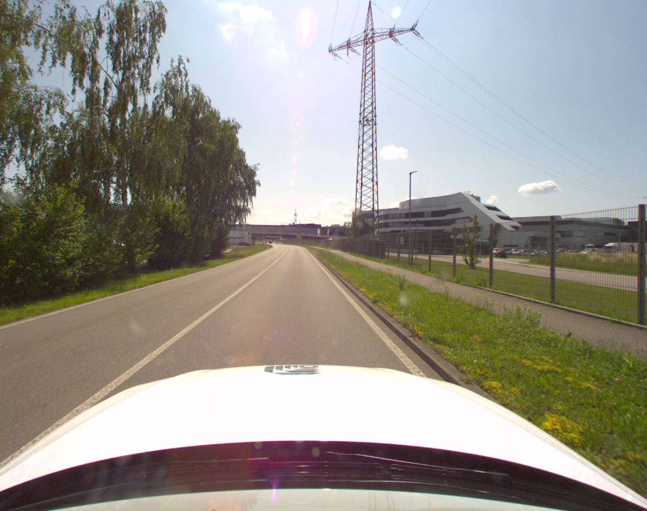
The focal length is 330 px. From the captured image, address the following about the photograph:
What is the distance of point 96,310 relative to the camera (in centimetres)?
709

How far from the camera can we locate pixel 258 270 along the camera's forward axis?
1761 cm

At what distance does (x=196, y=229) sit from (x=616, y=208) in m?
20.7

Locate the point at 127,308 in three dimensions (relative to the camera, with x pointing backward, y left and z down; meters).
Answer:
(-7.38, 4.62, 1.22)

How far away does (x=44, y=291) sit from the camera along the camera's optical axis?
8621 mm

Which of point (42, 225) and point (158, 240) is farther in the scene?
point (158, 240)

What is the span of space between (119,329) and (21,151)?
6.53 meters

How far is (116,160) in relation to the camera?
14079 millimetres

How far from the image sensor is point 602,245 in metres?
7.07

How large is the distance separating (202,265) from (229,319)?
14.9 meters

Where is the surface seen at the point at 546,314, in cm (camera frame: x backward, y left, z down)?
(-715, -430, 113)

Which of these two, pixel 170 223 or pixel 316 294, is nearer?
pixel 316 294

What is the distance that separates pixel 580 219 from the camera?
7.62m

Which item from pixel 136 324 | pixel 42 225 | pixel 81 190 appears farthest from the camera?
pixel 81 190

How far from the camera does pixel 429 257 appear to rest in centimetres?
1596

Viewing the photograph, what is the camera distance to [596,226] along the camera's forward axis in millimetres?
7244

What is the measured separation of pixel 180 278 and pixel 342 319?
9.88 metres

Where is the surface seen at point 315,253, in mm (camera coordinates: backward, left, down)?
(-37321, 1158, -285)

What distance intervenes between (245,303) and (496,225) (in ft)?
25.6

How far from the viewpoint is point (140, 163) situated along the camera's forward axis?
14657mm

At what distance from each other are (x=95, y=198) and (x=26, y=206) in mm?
4675

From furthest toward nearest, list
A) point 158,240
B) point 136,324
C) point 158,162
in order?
point 158,240, point 158,162, point 136,324

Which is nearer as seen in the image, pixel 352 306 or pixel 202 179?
pixel 352 306
